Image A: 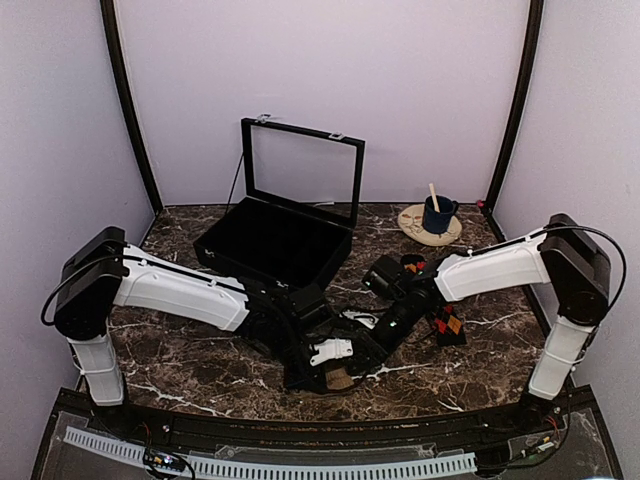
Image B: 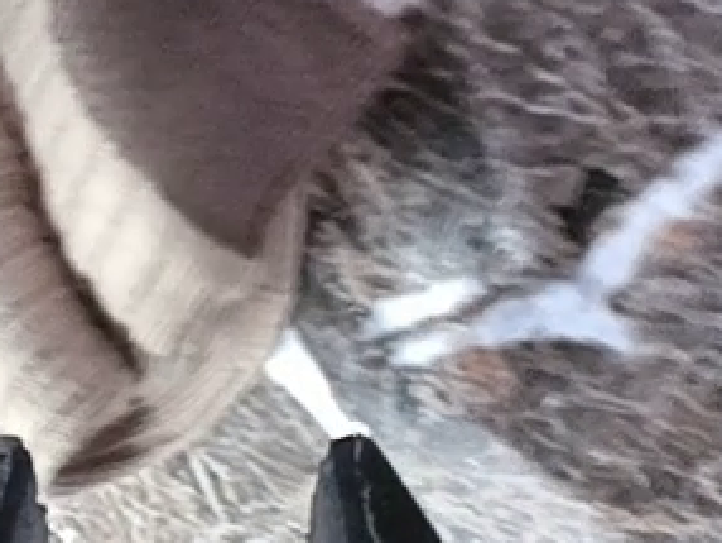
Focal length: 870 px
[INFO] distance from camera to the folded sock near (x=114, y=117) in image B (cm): 9.2
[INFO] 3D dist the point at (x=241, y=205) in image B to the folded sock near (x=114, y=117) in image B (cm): 1.7
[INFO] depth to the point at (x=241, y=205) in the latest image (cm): 9.1
